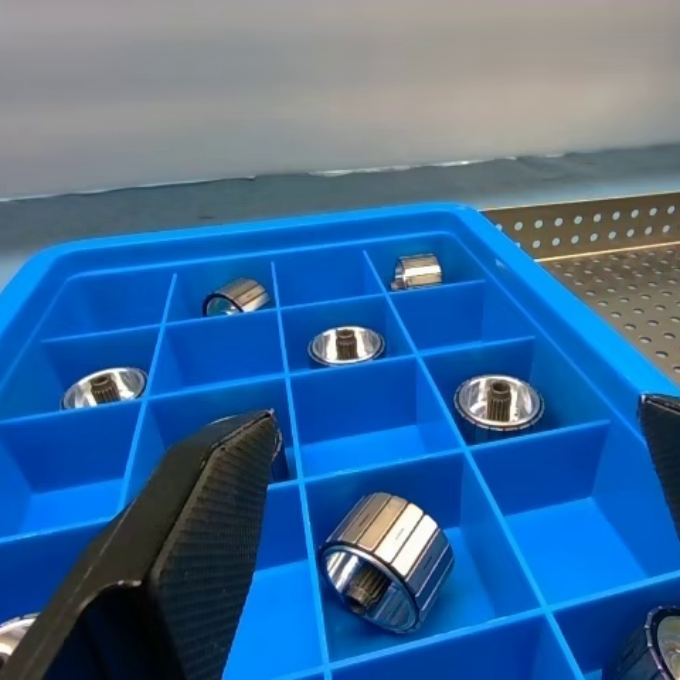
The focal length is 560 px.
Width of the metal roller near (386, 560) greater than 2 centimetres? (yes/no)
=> Yes.
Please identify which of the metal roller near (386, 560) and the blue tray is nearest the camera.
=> The metal roller, I think.
